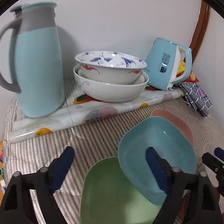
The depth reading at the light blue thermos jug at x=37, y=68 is 13.7 cm.
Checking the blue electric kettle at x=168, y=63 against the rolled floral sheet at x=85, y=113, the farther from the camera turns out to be the blue electric kettle.
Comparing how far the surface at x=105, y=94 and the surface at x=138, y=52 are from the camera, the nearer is the surface at x=105, y=94.
